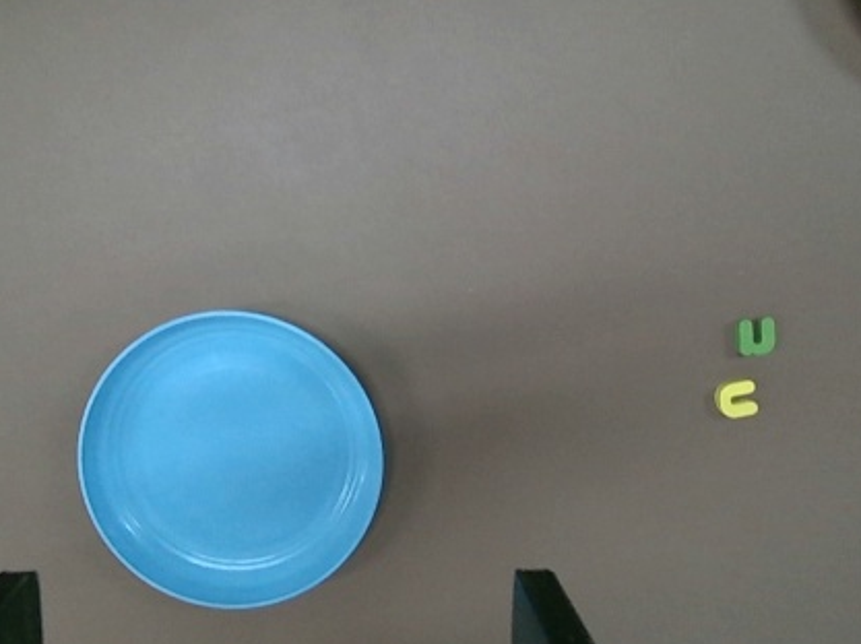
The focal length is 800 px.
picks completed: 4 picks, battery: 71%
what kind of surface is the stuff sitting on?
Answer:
It's a plain, smooth grey-brown surface.
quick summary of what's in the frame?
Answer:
A round blue plate and two small letter shapes, one green and one yellow, sit on a plain grey-brown surface, with dark gripper tips at the bottom edge.
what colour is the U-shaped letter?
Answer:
green
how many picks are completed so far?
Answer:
4 picks have been completed.
How far laterally do the gripper fingers have to travel to be aligned with the blue plate located at (232, 457)?
Answer:
Left: 5.6 cm
